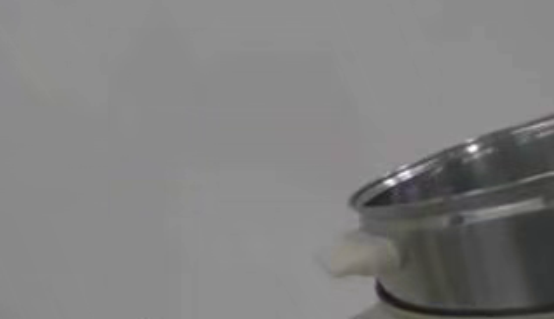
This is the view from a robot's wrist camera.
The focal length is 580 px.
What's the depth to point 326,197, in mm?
720 mm
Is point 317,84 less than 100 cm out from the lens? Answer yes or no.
Yes
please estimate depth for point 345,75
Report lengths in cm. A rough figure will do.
72 cm
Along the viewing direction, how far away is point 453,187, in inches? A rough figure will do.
21 in
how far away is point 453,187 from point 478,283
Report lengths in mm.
217 mm
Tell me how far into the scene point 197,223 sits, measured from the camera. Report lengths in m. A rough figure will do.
0.68 m
